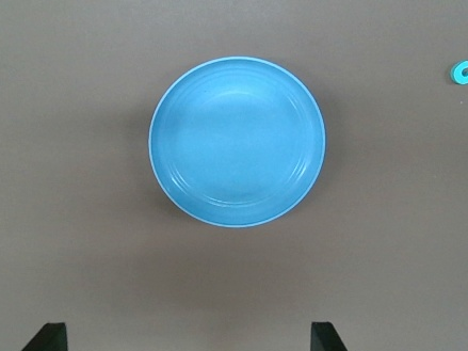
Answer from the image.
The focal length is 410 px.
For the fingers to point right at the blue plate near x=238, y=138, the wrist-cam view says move up.
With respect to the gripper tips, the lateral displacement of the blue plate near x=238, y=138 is 35 mm to the right.
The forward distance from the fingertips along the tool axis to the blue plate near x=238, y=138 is 324 mm.
